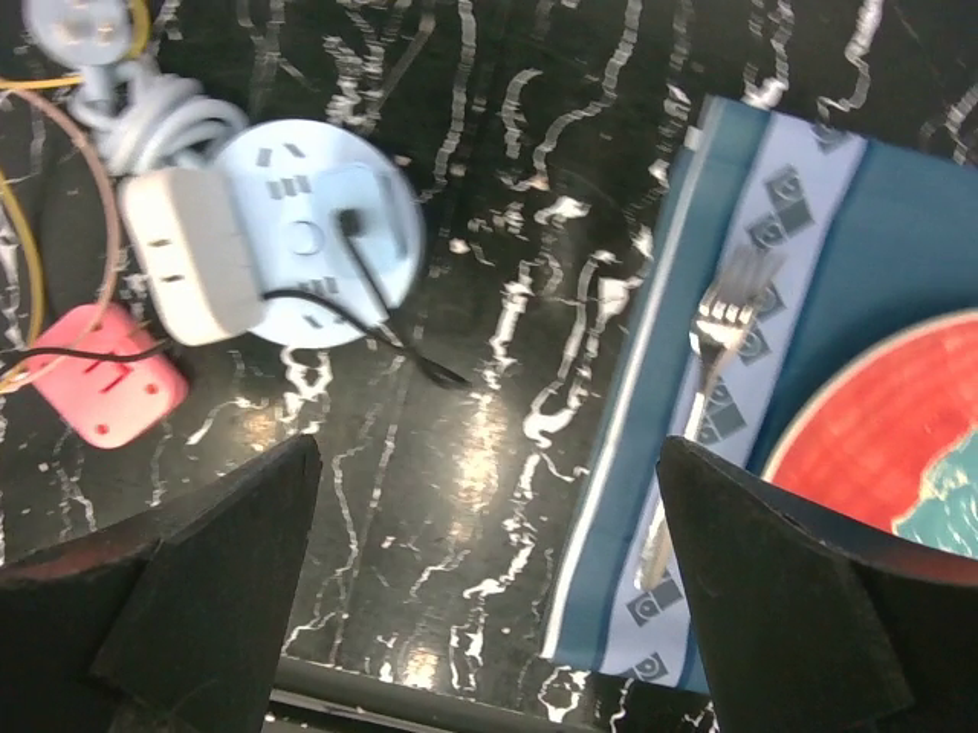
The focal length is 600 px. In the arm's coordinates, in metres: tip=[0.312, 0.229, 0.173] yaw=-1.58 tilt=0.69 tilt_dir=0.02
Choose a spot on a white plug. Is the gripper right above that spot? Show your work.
White plug: at (178, 209)
Where the gripper would land: (500, 353)
Offset right in the image ≈ -0.112 m
Offset up in the image ≈ 0.066 m
Image right, in the arm's axes = (cos(yaw), sin(yaw)) = (cos(-1.58), sin(-1.58)) = (-0.009, -1.000)
Image up, in the arm's axes = (-sin(yaw), cos(yaw)) = (1.000, -0.009)
Move = offset right × image right + offset up × image up = -0.112 × (-0.009, -1.000) + 0.066 × (1.000, -0.009) = (0.067, 0.111) m
New position = tip + move = (0.312, 0.229) + (0.067, 0.111) = (0.379, 0.340) m
Distance to move = √(0.067² + 0.111²) = 0.130 m
Lined up (within 0.02 m)? 0.130 ≥ 0.02, so no
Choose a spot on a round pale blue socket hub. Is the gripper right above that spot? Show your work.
Round pale blue socket hub: at (297, 171)
Where the gripper would land: (500, 353)
Offset right in the image ≈ -0.087 m
Offset up in the image ≈ 0.086 m
Image right, in the arm's axes = (cos(yaw), sin(yaw)) = (cos(-1.58), sin(-1.58)) = (-0.009, -1.000)
Image up, in the arm's axes = (-sin(yaw), cos(yaw)) = (1.000, -0.009)
Move = offset right × image right + offset up × image up = -0.087 × (-0.009, -1.000) + 0.086 × (1.000, -0.009) = (0.087, 0.086) m
New position = tip + move = (0.312, 0.229) + (0.087, 0.086) = (0.399, 0.315) m
Distance to move = √(0.087² + 0.086²) = 0.122 m
Lined up (within 0.02 m)? 0.122 ≥ 0.02, so no
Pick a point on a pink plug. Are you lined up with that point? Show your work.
Pink plug: at (110, 400)
Where the gripper would land: (500, 353)
Offset right in the image ≈ -0.196 m
Offset up in the image ≈ -0.020 m
Image right, in the arm's axes = (cos(yaw), sin(yaw)) = (cos(-1.58), sin(-1.58)) = (-0.009, -1.000)
Image up, in the arm's axes = (-sin(yaw), cos(yaw)) = (1.000, -0.009)
Move = offset right × image right + offset up × image up = -0.196 × (-0.009, -1.000) + (-0.020) × (1.000, -0.009) = (-0.018, 0.196) m
New position = tip + move = (0.312, 0.229) + (-0.018, 0.196) = (0.294, 0.425) m
Distance to move = √((-0.018)² + 0.196²) = 0.197 m
Lined up (within 0.02 m)? 0.197 ≥ 0.02, so no
